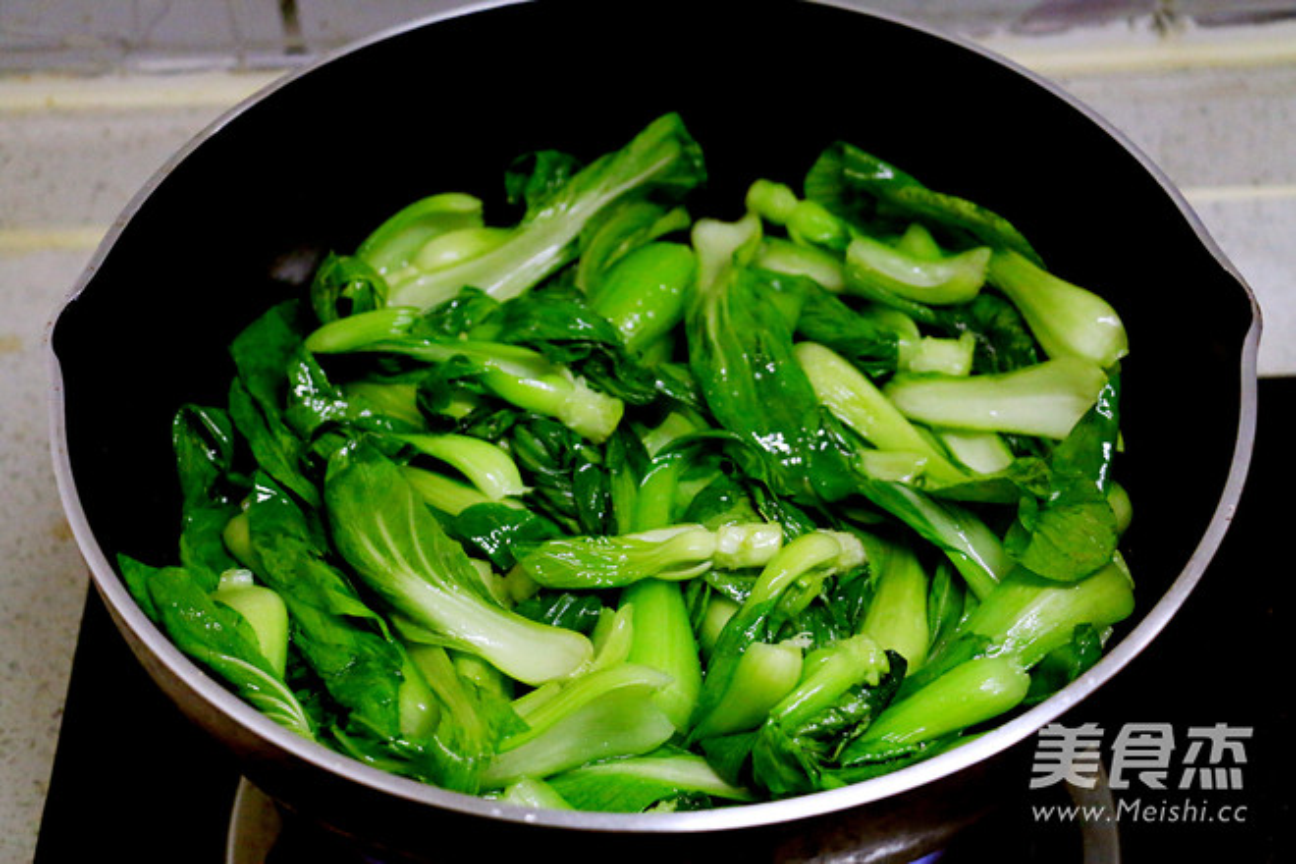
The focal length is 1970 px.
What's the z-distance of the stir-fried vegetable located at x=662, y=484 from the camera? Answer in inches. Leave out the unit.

19.0

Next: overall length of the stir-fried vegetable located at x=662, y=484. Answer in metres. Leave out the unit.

0.245

